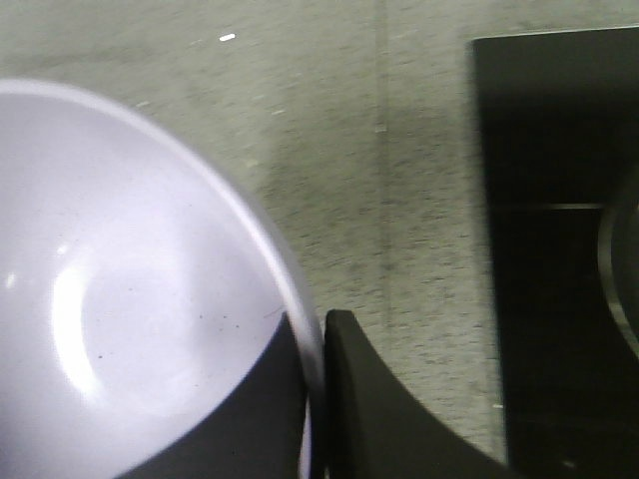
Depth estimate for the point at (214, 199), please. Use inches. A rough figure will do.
Looks like 5 inches.

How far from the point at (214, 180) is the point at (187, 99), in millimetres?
Around 286 millimetres, point to point.

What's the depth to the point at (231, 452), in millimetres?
It's about 63 millimetres away.

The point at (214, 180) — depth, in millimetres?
Around 112 millimetres.

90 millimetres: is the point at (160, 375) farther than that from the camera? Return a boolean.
true

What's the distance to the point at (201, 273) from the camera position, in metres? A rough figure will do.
0.13 metres, roughly.

